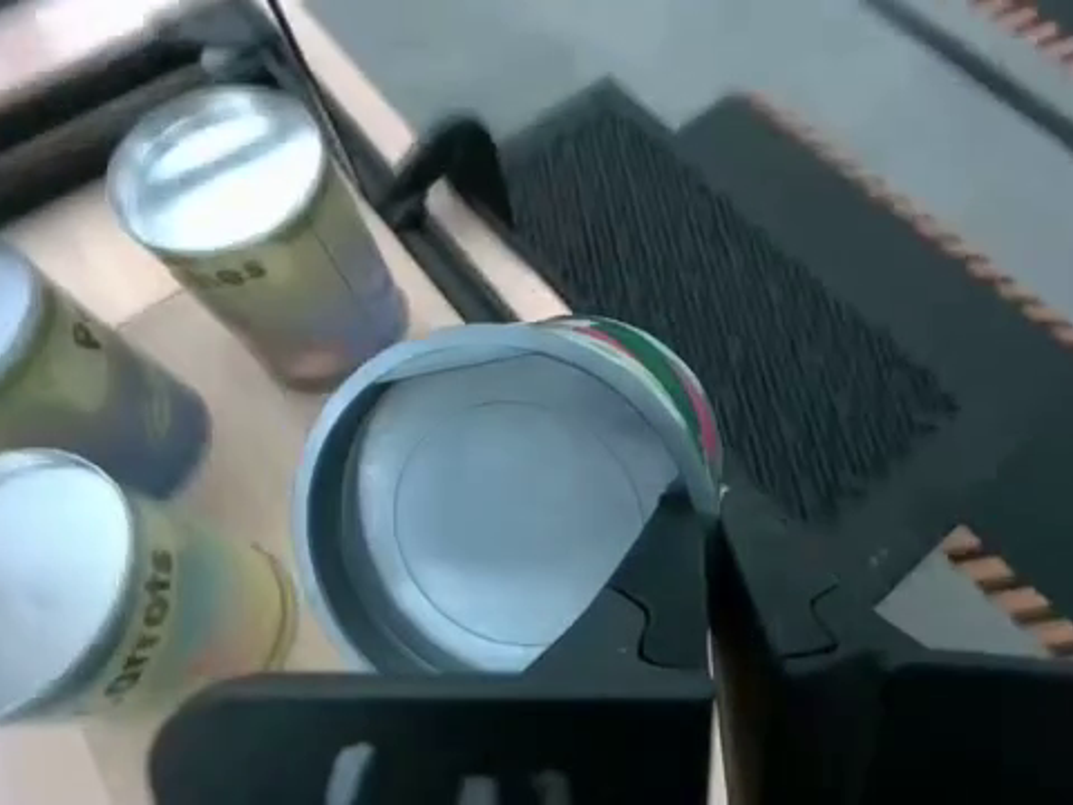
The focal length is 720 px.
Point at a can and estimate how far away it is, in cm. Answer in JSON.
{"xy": [229, 191], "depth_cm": 22.8}
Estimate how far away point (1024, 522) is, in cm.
115.4
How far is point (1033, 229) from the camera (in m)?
1.45
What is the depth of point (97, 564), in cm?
17.7
